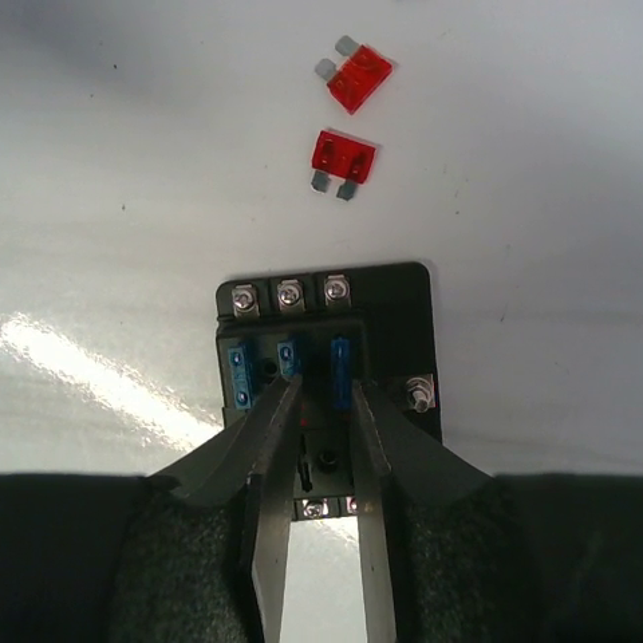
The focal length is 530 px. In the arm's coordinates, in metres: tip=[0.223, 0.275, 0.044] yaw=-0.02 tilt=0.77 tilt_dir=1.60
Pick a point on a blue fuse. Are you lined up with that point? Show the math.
Blue fuse: at (340, 351)
Going straight down, the gripper lands at: (318, 379)
Error right in the image ≈ 0.008 m
Error up in the image ≈ 0.009 m
Image right, in the arm's axes = (cos(yaw), sin(yaw)) = (cos(-0.02), sin(-0.02)) = (1.000, -0.020)
Image up, in the arm's axes = (-sin(yaw), cos(yaw)) = (0.020, 1.000)
Move = error right · image right + error up · image up = 0.008 · (1.000, -0.020) + 0.009 · (0.020, 1.000) = (0.008, 0.009) m
Goal = tip + move = (0.223, 0.275) + (0.008, 0.009) = (0.231, 0.284) m
Distance to move = √(0.008² + 0.009²) = 0.012 m
Lined up (within 0.02 m)? 0.012 < 0.02, so yes
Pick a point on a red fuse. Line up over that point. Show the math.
Red fuse: at (365, 70)
Going straight down, the gripper lands at: (318, 379)
Error right in the image ≈ 0.014 m
Error up in the image ≈ 0.096 m
Image right, in the arm's axes = (cos(yaw), sin(yaw)) = (cos(-0.02), sin(-0.02)) = (1.000, -0.020)
Image up, in the arm's axes = (-sin(yaw), cos(yaw)) = (0.020, 1.000)
Move = error right · image right + error up · image up = 0.014 · (1.000, -0.020) + 0.096 · (0.020, 1.000) = (0.016, 0.096) m
Goal = tip + move = (0.223, 0.275) + (0.016, 0.096) = (0.239, 0.371) m
Distance to move = √(0.016² + 0.096²) = 0.097 m
Lined up before the move (within 0.02 m)? 0.097 ≥ 0.02, so no
